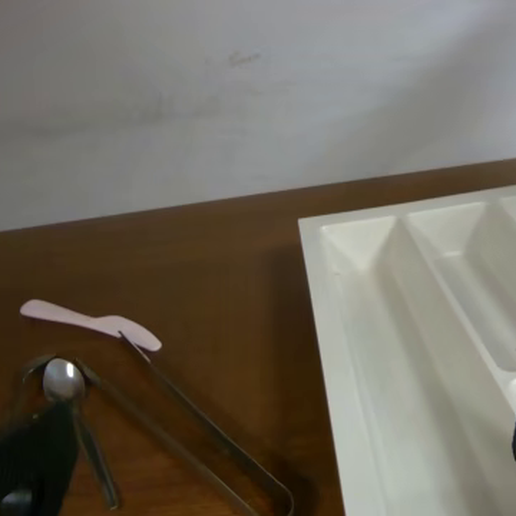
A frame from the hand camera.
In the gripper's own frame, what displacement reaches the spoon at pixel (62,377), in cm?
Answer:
17.5 to the left, 15.8 down, 19.8 forward
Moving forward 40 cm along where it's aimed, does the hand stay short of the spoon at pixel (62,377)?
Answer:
no
